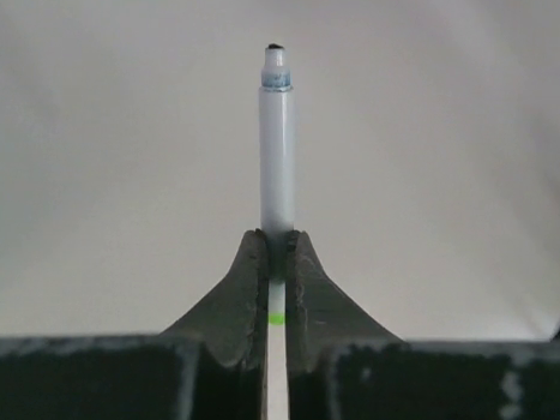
The spot at pixel (134,301) sits 26 centimeters from the camera.
Looking through the camera, the spot at pixel (92,41) is about 27 centimeters away.
The vector from the spot at pixel (461,336) to the spot at pixel (92,41) has a length of 28 centimeters.
The camera sees the spot at pixel (254,343) at a depth of 8 centimeters.
From the lens, the spot at pixel (461,336) is about 33 centimeters away.
The direct distance between the spot at pixel (440,99) and the spot at pixel (134,301) works out to 24 centimeters.
The segment joining the spot at pixel (22,90) and the spot at pixel (517,159) has a length of 33 centimeters.
